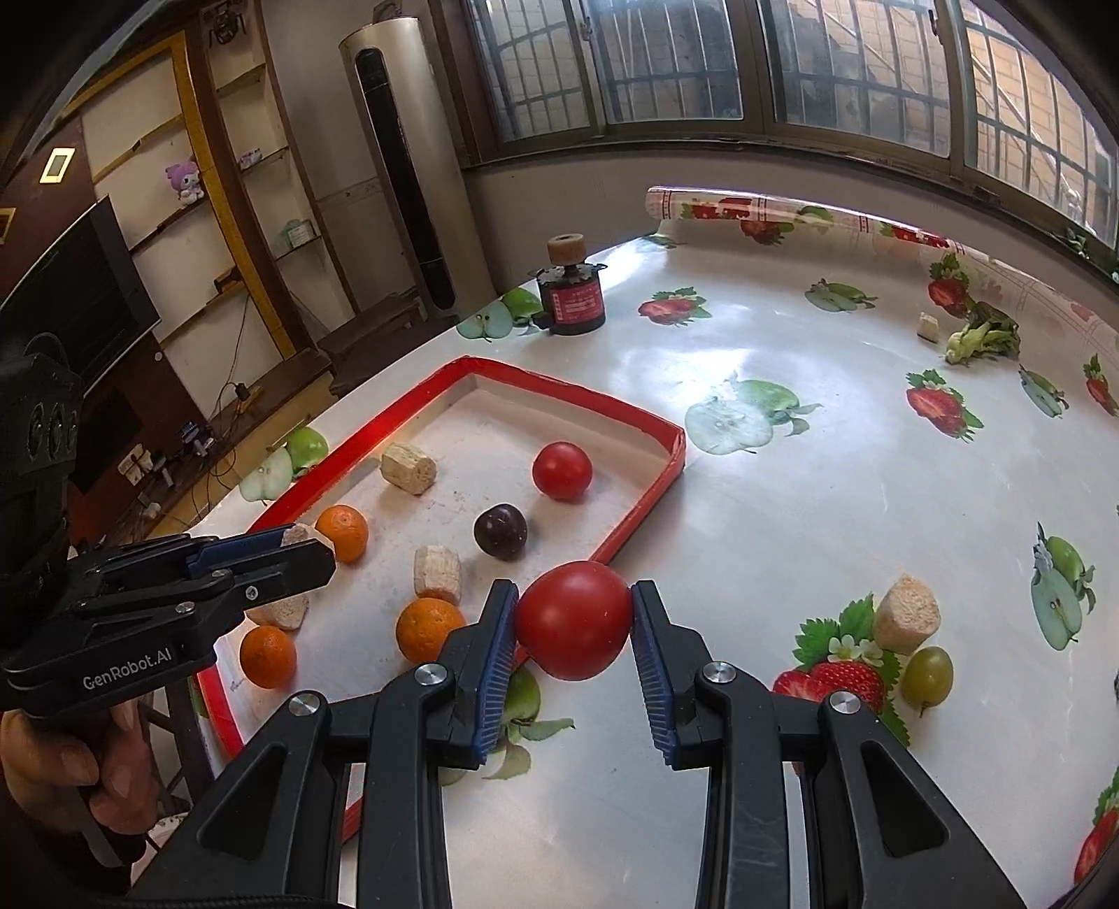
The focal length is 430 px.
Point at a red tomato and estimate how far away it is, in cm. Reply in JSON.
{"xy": [574, 618], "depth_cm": 10.4}
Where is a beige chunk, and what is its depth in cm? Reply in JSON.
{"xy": [906, 616], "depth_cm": 13.3}
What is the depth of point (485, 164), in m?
1.562
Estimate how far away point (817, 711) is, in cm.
6.8
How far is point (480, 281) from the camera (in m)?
1.887
